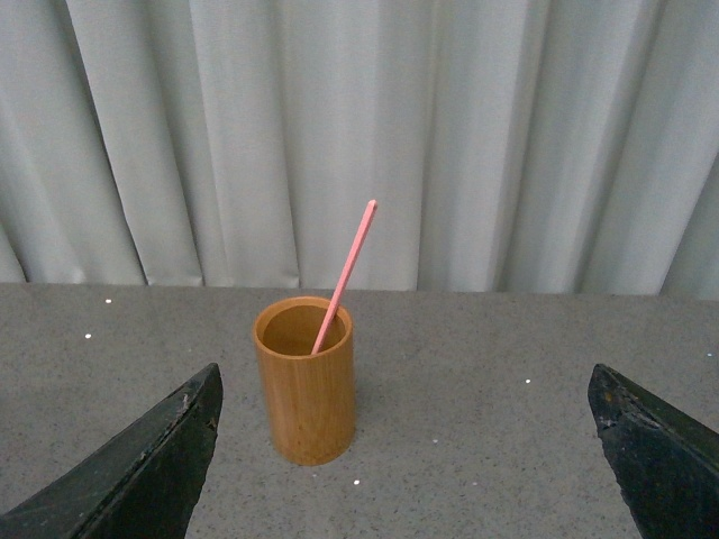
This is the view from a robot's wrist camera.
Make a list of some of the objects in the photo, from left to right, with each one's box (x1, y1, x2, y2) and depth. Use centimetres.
1. gray curtain: [0, 0, 719, 299], 54.1 cm
2. brown cup: [253, 296, 355, 465], 35.6 cm
3. pink stick: [311, 200, 377, 354], 36.7 cm

